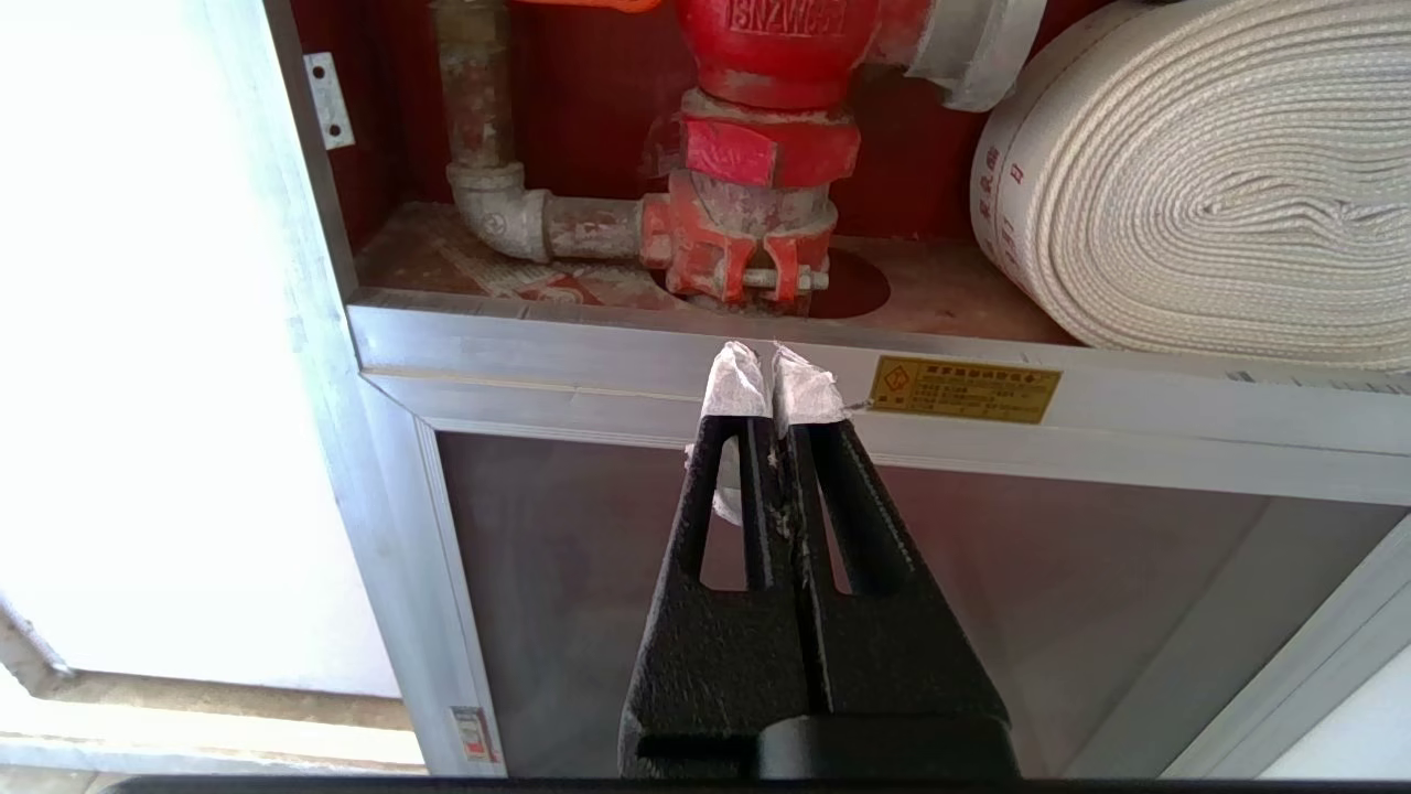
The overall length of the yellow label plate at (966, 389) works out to 10 cm.
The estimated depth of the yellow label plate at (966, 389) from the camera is 37 cm.
